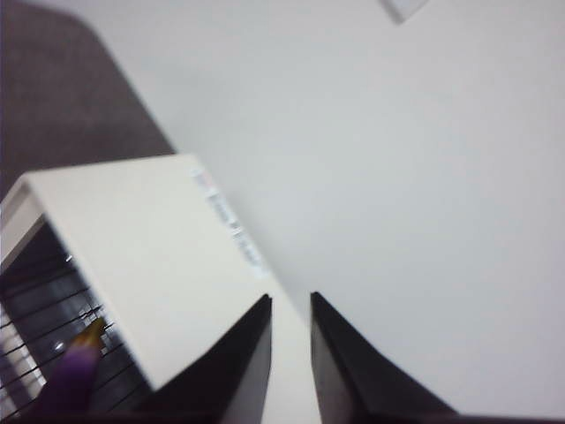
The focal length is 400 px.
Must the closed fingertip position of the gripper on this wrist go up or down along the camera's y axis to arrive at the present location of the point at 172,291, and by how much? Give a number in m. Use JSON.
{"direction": "down", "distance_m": 0.040}

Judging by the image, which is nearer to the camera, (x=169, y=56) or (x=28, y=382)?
(x=28, y=382)

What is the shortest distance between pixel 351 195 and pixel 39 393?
457mm

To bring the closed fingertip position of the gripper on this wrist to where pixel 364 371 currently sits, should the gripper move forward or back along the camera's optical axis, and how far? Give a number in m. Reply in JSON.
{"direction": "back", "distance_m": 0.046}

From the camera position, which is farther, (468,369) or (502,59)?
(468,369)

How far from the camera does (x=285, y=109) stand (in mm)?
644

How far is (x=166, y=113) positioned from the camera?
2.394ft

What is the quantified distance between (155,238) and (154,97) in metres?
0.462

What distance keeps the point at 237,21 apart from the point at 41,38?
0.316 meters

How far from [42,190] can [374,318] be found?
49.4 cm

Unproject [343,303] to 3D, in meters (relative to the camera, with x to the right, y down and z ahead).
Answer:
(0.088, 0.150, 0.646)

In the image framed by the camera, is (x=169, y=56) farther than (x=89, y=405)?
Yes

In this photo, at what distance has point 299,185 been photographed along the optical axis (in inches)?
25.68

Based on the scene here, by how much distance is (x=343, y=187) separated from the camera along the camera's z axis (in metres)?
0.624

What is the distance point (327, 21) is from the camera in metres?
0.599

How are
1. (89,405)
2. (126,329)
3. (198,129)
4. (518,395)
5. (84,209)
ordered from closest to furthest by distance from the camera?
(126,329) → (84,209) → (89,405) → (518,395) → (198,129)

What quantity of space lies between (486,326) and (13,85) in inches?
29.31

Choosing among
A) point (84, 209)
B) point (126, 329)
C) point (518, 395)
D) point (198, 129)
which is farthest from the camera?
point (198, 129)

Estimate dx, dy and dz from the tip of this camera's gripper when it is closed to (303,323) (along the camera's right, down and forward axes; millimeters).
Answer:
(15, 99, 329)

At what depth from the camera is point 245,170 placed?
68.6cm

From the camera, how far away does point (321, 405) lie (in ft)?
0.340

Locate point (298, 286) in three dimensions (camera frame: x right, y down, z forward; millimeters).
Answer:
(16, 129, 673)

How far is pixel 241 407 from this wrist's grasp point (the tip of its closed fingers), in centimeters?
4.6

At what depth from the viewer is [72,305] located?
45.3 cm

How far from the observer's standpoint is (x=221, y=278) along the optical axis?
0.392m

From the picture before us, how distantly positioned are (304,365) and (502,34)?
1.576ft

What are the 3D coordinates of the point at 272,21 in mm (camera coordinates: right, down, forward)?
(-27, -299, 631)
